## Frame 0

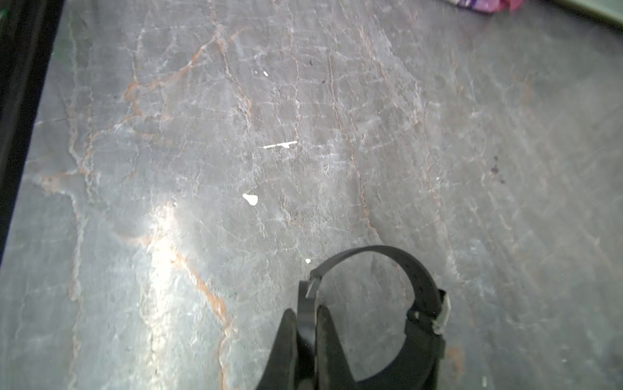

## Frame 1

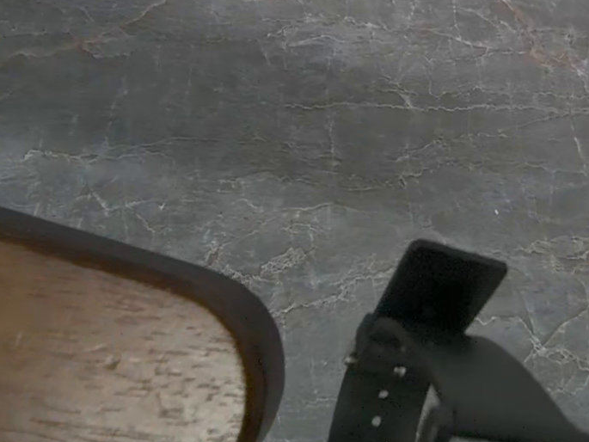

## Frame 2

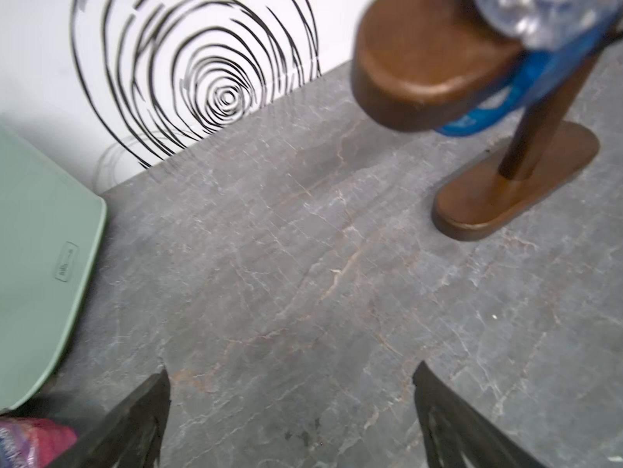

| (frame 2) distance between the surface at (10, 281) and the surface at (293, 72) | 0.397 m. |
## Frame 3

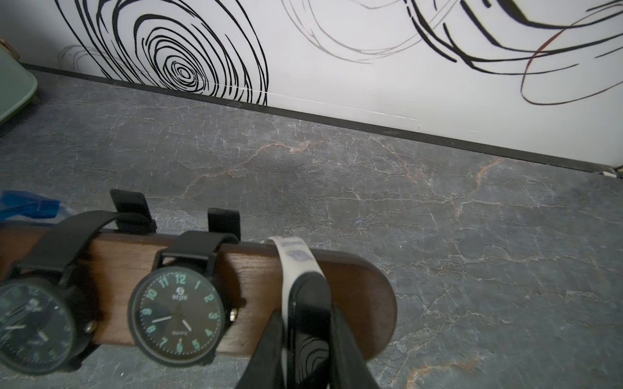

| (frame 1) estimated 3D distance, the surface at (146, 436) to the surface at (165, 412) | 0.006 m. |
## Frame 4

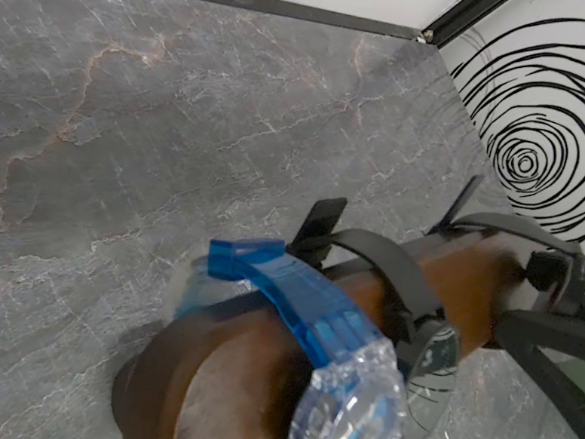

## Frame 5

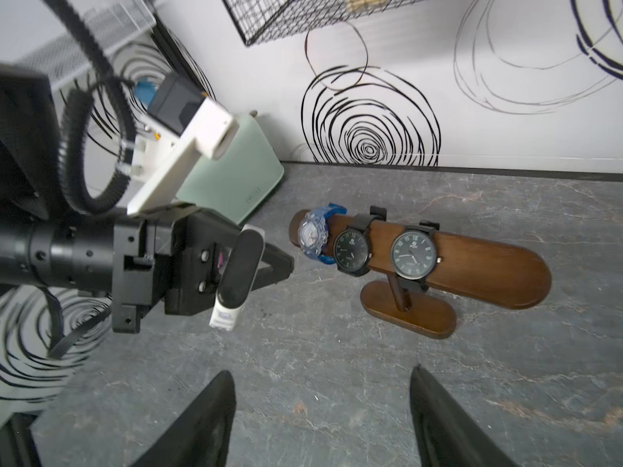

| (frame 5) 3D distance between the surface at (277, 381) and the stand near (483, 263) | 0.304 m. |
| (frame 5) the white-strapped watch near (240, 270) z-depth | 0.160 m. |
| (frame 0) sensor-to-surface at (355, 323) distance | 0.144 m. |
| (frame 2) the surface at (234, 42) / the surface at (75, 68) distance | 0.190 m. |
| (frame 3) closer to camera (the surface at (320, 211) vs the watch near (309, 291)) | The watch near (309, 291). |
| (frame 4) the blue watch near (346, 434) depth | 0.123 m. |
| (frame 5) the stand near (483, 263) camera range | 0.200 m. |
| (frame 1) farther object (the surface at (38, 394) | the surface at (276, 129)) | The surface at (276, 129). |
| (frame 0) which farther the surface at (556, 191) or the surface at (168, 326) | The surface at (556, 191). |
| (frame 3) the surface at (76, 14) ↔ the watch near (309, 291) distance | 0.505 m. |
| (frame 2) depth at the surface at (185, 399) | 0.191 m. |
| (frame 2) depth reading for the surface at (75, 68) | 0.285 m. |
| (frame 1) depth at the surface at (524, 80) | 0.317 m. |
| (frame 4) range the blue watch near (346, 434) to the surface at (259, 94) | 0.340 m. |
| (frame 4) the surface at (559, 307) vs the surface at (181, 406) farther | The surface at (559, 307). |
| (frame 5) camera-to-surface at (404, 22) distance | 0.379 m. |
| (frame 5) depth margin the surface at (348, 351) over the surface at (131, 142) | 0.180 m. |
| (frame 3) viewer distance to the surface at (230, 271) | 0.099 m. |
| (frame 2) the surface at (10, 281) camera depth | 0.191 m. |
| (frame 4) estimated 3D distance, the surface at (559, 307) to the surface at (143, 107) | 0.259 m. |
